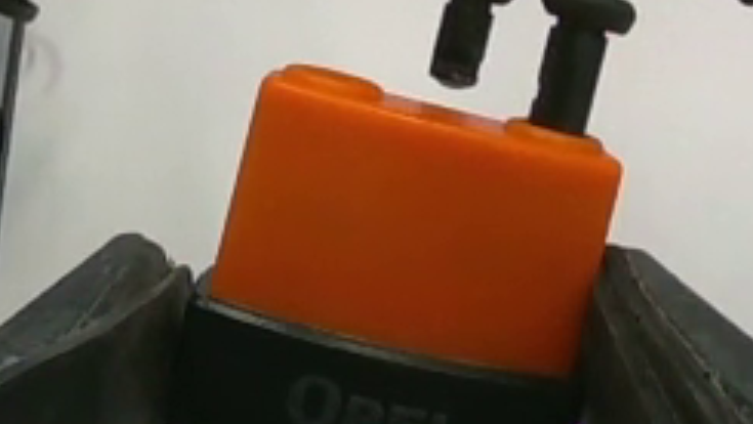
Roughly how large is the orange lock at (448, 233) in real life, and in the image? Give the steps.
Real size ≈ 4.0 cm
Endpoints: (239, 178), (596, 272)
Size in the image = √((596 − 239)² + (272 − 178)²) = 369 px
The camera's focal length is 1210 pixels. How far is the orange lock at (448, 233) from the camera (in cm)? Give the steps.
Distance from the camera = focal length × real size / size in the image = 1210 × 4.0 / 369 = 13.1 cm
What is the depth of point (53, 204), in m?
0.539
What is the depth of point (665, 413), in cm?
10.2
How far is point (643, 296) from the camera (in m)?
0.120
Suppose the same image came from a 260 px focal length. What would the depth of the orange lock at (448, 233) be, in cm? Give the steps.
Distance from the camera = focal length × real size / size in the image = 260 × 4.0 / 369 = 2.8 cm
